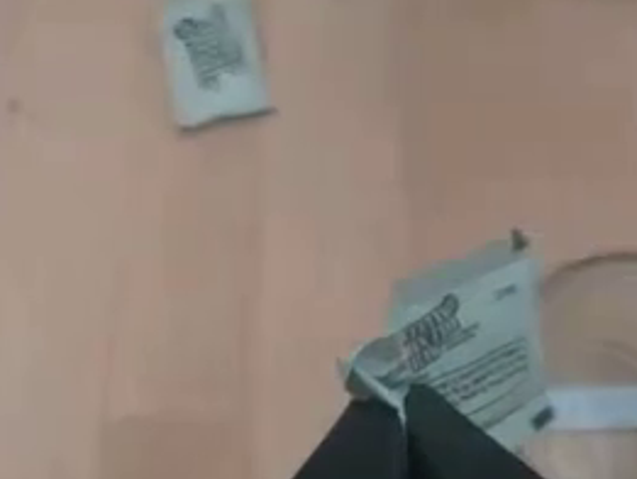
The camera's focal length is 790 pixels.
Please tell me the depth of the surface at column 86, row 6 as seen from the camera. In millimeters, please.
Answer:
around 295 mm
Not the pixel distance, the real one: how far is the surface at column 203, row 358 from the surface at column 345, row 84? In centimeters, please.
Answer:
around 10.6 cm
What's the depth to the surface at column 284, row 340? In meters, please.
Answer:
around 0.234 m
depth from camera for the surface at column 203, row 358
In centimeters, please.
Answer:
around 23.2 cm
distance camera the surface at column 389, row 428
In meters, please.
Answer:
around 0.090 m
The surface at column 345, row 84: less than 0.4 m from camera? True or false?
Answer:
true
